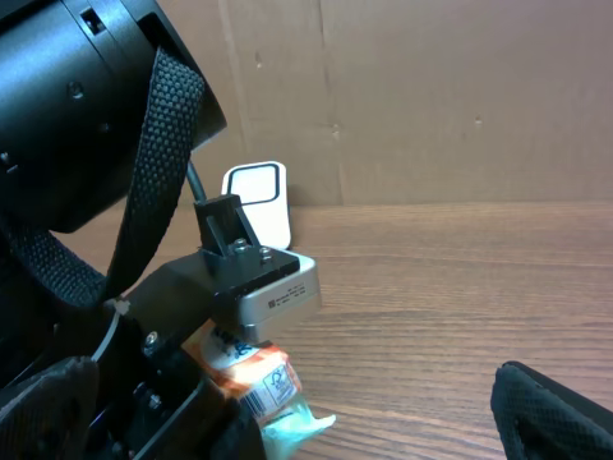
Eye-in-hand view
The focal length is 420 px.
is the spot at [248, 283] behind the spot at [580, 171] depth-wise
no
how much further is the spot at [423, 129] than the spot at [31, 369] from the cam
I need it in centimeters.
44.6 cm
Which of the spot at [351, 21] and the spot at [577, 360] is the camera farther from?
the spot at [351, 21]
What's the distance to the spot at [428, 401] from the camera position? I need it in centimeters.
30.5 cm
